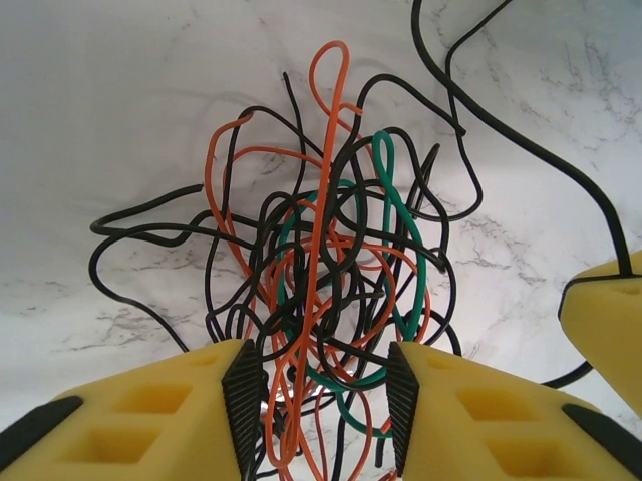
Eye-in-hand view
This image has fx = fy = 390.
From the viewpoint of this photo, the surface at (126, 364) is 14.2 cm away.
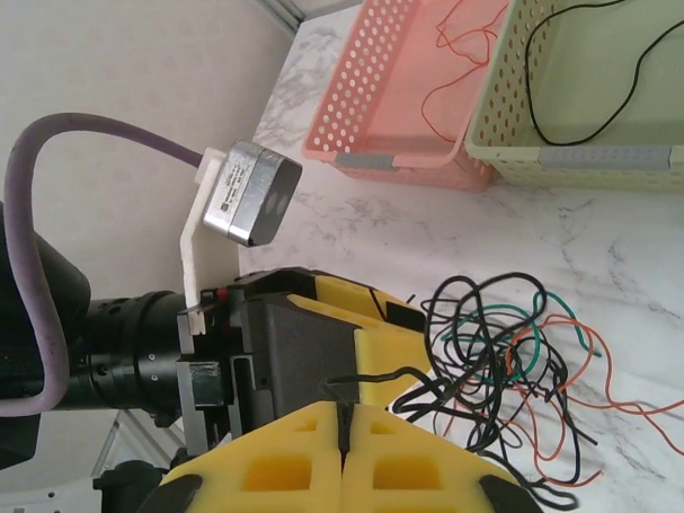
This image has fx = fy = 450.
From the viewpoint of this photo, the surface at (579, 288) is 35.4 cm away.
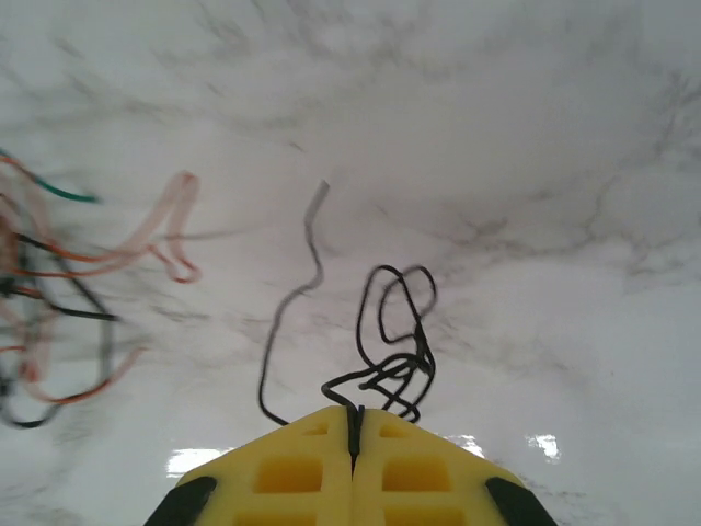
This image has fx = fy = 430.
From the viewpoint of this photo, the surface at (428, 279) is 19.9 cm away.
